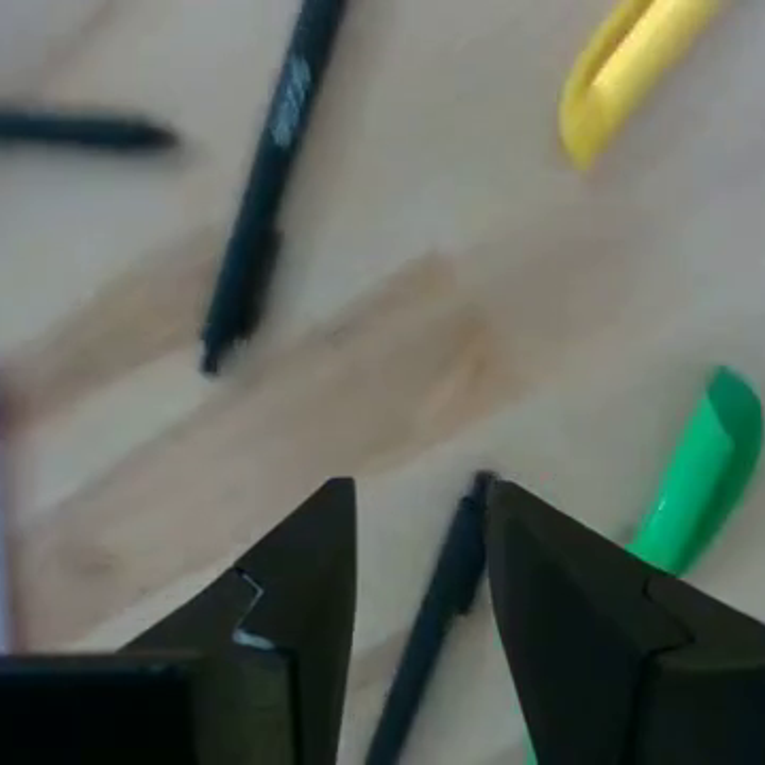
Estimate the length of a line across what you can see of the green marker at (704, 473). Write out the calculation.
Physical size ≈ 2.2 cm
Opposite edges: (672, 457), (744, 493)
Size in pixels = sqrt((744 - 672)^2 + (493 - 457)^2) = 80 px
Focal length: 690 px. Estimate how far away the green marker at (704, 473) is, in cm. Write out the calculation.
Distance from the camera = focal length * physical size / size in pixels = 690 * 2.2 / 80 = 19.0 cm
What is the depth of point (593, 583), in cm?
7.1
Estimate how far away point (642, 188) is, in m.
0.179
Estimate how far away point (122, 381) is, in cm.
22.3
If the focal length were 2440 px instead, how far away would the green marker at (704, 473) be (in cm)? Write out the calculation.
Distance from the camera = focal length * physical size / size in pixels = 2440 * 2.2 / 80 = 67.1 cm
